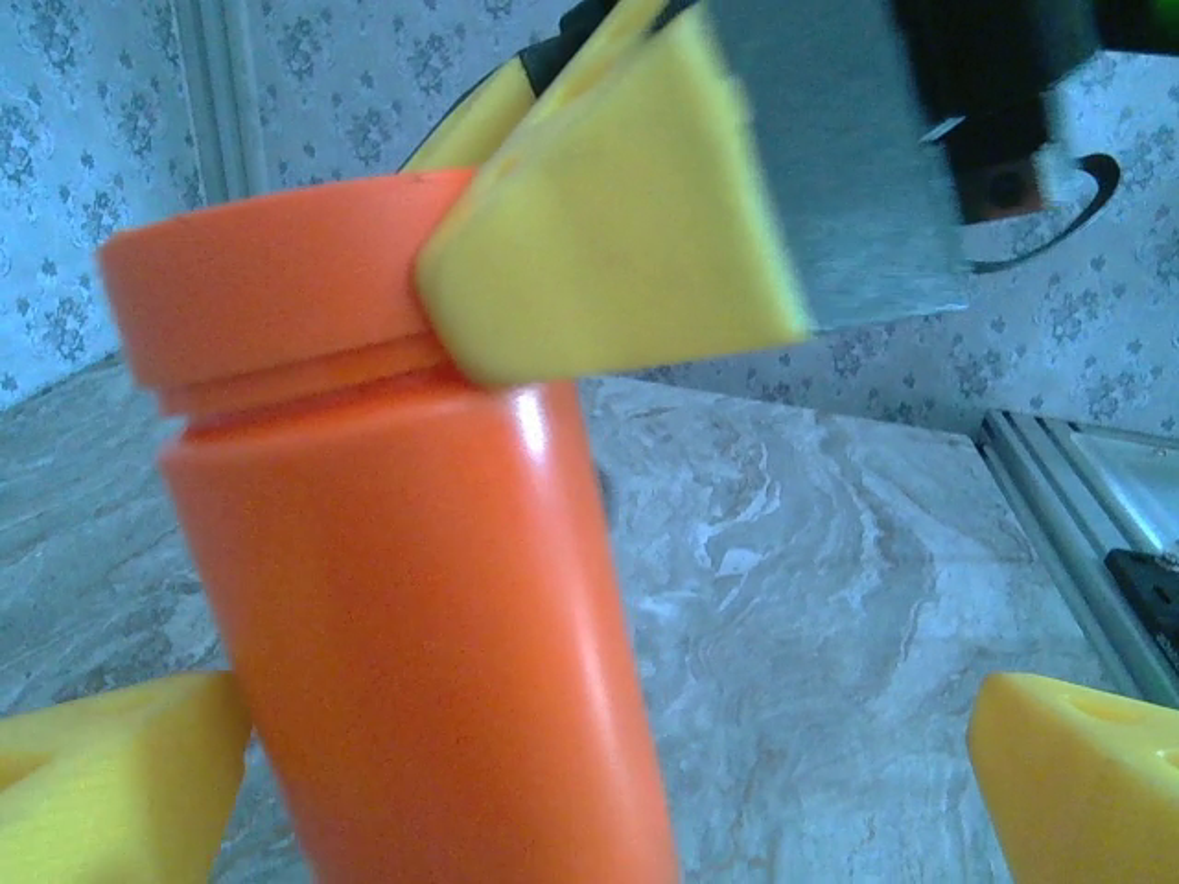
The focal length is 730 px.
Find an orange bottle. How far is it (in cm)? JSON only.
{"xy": [395, 525], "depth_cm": 7.2}
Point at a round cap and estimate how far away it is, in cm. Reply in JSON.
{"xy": [297, 277], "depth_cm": 6.7}
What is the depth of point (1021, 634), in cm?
41.0
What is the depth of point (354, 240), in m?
0.068
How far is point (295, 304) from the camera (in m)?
0.067
